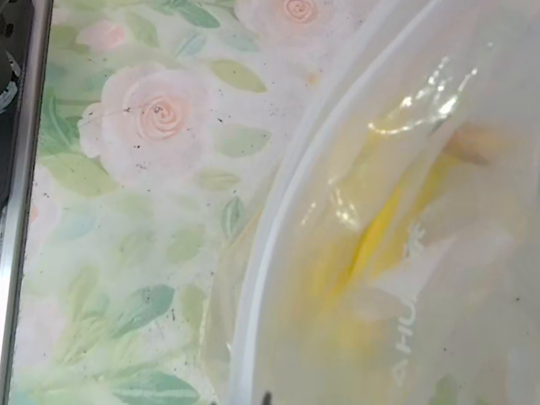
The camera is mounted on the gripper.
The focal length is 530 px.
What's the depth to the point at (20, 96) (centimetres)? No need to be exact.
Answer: 41 cm
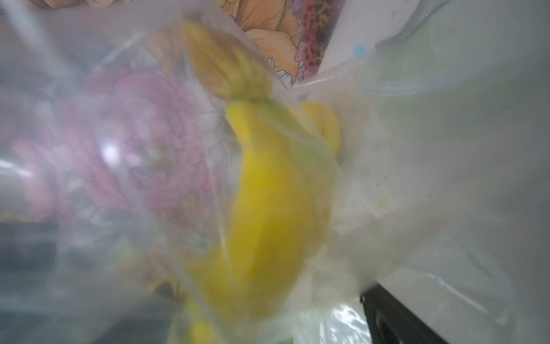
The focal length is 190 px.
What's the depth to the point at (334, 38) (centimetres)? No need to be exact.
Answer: 42 cm
